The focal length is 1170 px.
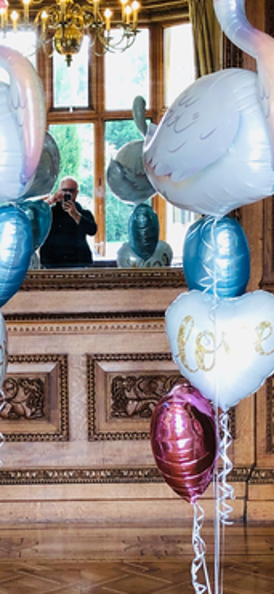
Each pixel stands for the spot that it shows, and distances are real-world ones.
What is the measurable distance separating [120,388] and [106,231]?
685 mm

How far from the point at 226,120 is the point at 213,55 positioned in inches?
79.1

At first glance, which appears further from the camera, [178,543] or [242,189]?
[178,543]

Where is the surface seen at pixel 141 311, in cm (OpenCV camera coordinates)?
(2, 6, 499)

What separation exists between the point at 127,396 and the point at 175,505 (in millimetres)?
517

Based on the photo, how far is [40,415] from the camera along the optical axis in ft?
16.6

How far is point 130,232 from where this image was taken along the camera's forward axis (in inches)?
193

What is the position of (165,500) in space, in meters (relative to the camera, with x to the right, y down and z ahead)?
(0.13, 0.88, 5.03)

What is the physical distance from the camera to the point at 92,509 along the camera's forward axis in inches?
197

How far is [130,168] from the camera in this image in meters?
4.85

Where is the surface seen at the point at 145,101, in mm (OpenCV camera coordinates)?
(32, -806, 4875)

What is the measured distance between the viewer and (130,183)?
16.0 feet

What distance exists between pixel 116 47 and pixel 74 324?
1.17 metres

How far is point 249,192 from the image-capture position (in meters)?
3.05

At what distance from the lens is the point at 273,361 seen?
3112mm

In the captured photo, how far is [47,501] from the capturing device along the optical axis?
5.02m

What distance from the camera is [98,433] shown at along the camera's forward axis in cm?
505

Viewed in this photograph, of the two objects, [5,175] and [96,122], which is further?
[96,122]

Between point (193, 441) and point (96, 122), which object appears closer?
point (193, 441)

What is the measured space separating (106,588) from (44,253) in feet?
4.88

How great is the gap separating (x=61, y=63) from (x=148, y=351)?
1.26m
